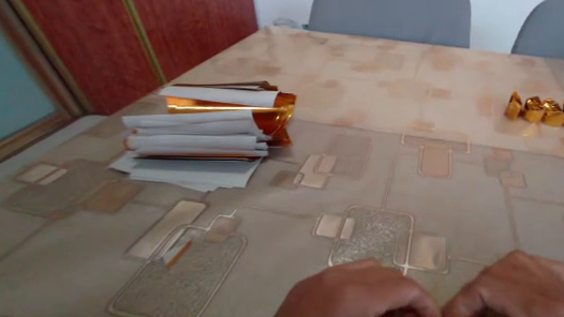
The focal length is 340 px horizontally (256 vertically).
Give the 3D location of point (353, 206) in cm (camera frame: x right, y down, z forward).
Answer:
(7.2, 6.2, 35.9)

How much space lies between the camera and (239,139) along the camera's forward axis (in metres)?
0.38

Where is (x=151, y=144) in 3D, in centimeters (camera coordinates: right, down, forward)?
(-12.5, -2.5, 40.0)

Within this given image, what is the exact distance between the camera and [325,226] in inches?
13.69

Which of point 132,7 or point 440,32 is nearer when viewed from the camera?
point 440,32

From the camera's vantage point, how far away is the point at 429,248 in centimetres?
31.4

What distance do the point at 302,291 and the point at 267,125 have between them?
249 mm

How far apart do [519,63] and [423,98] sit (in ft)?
0.97

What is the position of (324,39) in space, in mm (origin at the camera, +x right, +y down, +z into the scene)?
(80, -339, 697)

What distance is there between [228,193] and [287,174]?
0.199ft

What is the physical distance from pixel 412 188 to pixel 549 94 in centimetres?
37.1

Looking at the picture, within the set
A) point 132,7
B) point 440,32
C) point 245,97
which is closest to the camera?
point 245,97

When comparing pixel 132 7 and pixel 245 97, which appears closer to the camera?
pixel 245 97

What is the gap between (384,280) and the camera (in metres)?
0.24

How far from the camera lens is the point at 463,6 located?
26.04 inches

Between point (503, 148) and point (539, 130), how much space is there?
8.5 centimetres

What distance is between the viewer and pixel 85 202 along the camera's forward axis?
1.335 feet

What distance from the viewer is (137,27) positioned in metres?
1.22

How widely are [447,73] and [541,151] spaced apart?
10.15 inches

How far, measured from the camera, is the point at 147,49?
130.5cm

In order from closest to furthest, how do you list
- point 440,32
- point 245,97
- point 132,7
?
point 245,97, point 440,32, point 132,7

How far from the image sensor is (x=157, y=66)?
4.532 feet
